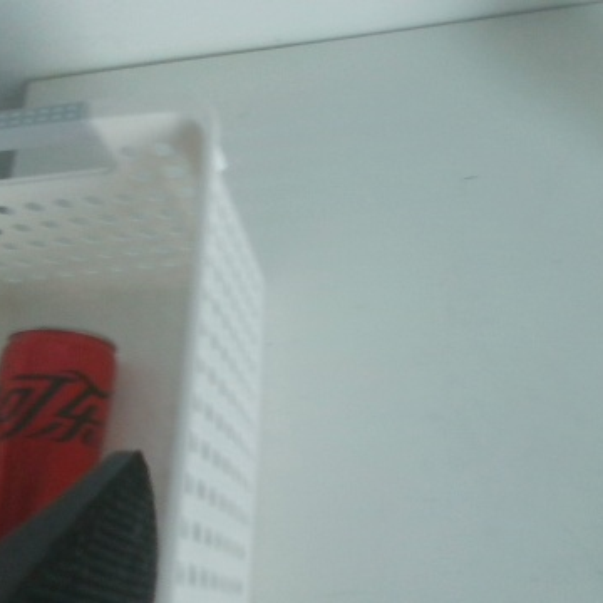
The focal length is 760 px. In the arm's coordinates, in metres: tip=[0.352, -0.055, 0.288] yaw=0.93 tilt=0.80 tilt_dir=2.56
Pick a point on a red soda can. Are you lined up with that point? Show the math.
Red soda can: pixel (34, 438)
Spot straight below the gripper: (427, 599)
Offset right in the picture ≈ -0.175 m
Offset up in the picture ≈ 0.071 m
Picture right, in the arm's axes = (cos(yaw), sin(yaw)) = (cos(0.93), sin(0.93)) = (0.598, 0.802)
Picture up, in the arm's axes = (-sin(yaw), cos(yaw)) = (-0.802, 0.598)
Move = offset right × picture right + offset up × picture up = -0.175 × (0.598, 0.802) + 0.071 × (-0.802, 0.598) = (-0.162, -0.098) m
Target = tip + move = (0.352, -0.055) + (-0.162, -0.098) = (0.190, -0.153) m
Distance to move = √((-0.162)² + (-0.098)²) = 0.189 m
Lined up (within 0.02 m)? 0.189 ≥ 0.02, so no
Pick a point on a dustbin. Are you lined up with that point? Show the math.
Dustbin: pixel (218, 335)
Spot straight below the gripper: (427, 599)
Offset right in the picture ≈ -0.079 m
Offset up in the picture ≈ 0.097 m
Picture right, in the arm's axes = (cos(yaw), sin(yaw)) = (cos(0.93), sin(0.93)) = (0.598, 0.802)
Picture up, in the arm's axes = (-sin(yaw), cos(yaw)) = (-0.802, 0.598)
Move = offset right × picture right + offset up × picture up = -0.079 × (0.598, 0.802) + 0.097 × (-0.802, 0.598) = (-0.125, -0.005) m
Target = tip + move = (0.352, -0.055) + (-0.125, -0.005) = (0.227, -0.060) m
Distance to move = √((-0.125)² + (-0.005)²) = 0.125 m
Lined up (within 0.02 m)? 0.125 ≥ 0.02, so no
